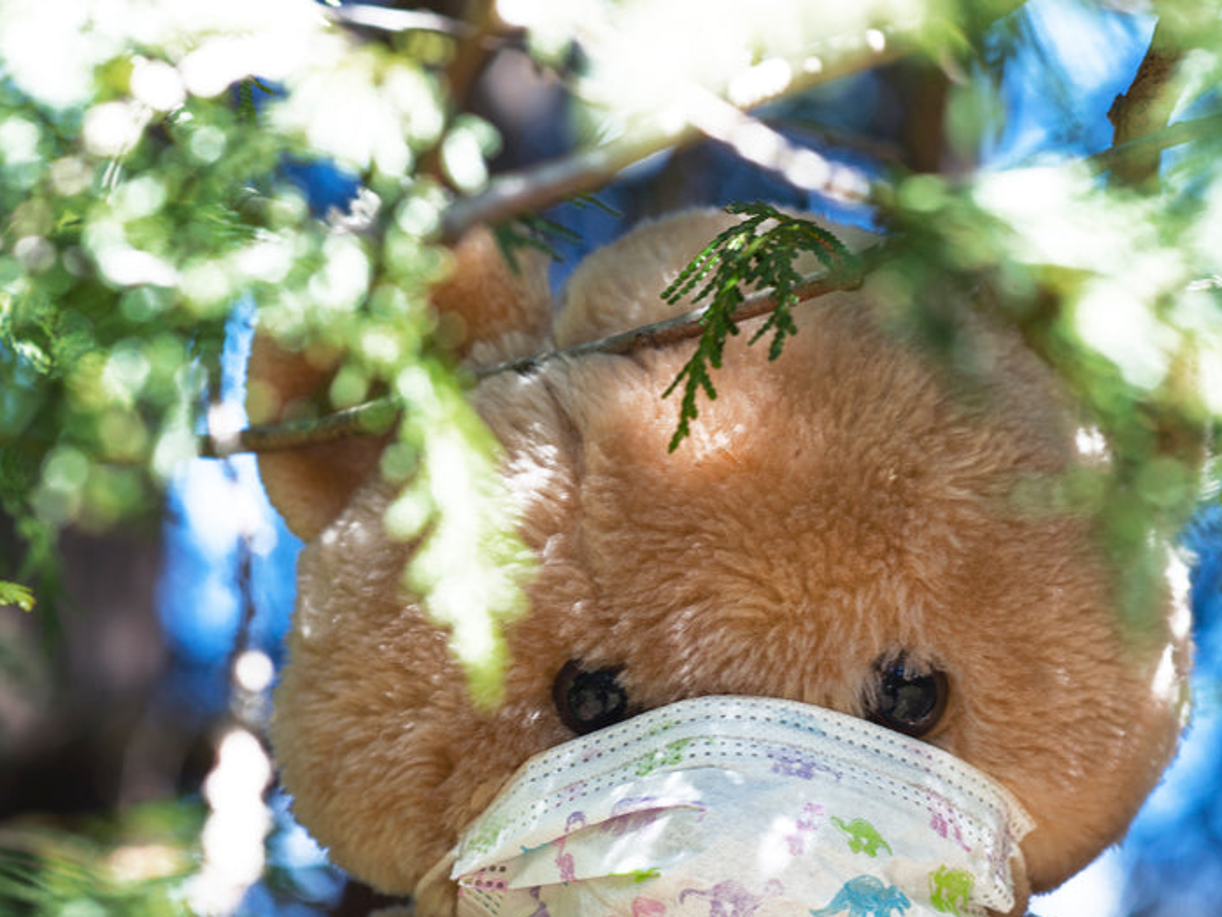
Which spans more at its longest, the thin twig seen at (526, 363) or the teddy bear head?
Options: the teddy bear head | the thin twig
the teddy bear head
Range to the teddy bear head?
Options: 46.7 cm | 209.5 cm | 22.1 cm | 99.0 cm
46.7 cm
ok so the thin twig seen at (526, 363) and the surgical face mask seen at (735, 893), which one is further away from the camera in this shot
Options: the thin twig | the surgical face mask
the thin twig
